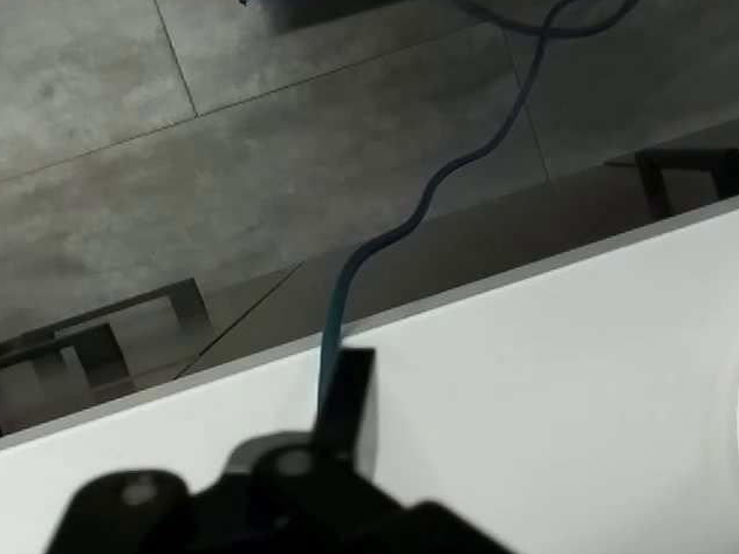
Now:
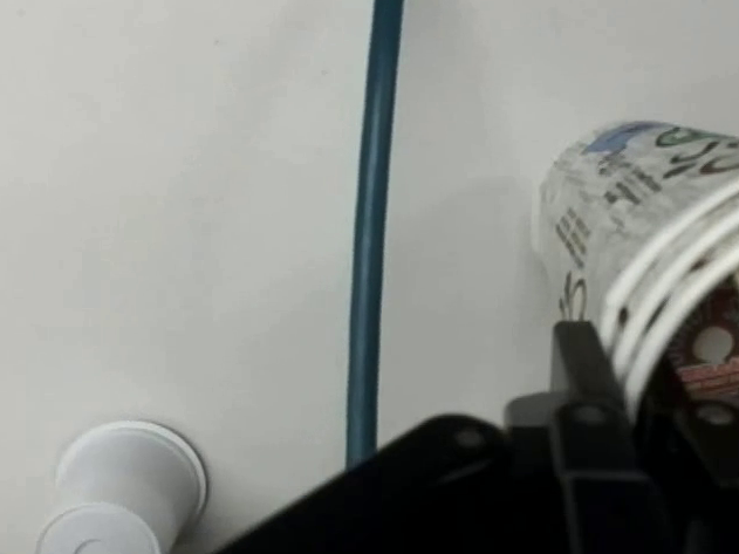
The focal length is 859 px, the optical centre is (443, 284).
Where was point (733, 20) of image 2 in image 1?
[571, 367]
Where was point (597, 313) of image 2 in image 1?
moved
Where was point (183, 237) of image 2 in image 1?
out of view
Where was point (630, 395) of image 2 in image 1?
on the gripper
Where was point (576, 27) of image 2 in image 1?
[464, 393]
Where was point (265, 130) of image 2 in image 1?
hidden
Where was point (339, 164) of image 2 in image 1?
hidden
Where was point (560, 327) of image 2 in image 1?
on the gripper
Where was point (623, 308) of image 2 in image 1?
moved
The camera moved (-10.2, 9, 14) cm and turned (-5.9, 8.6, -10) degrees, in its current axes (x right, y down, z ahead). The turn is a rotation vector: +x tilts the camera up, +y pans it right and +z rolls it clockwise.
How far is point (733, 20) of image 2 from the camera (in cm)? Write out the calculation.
Same point in image 1: (571, 367)
Lens distortion: small
Without the rotation = (571, 367) rotated by (5.9, -8.6, 10) degrees = (433, 288)
Disparity in x = 433 − 733 = -300 px
Pixels from centre = 433 − 443 = -10 px
Depth = (focal length × move right − pixels from centre × move ahead) ÷ disparity = (859 × (-10.2) − (-10) × 14) ÷ (-300) = (-8761.8 − (-140)) ÷ (-300) = -8621.8 ÷ (-300) = 28.7 cm
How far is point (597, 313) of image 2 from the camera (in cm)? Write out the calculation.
Same point in image 1: it moved, so can't triangulate
Estimated depth ≈ 16.6 cm
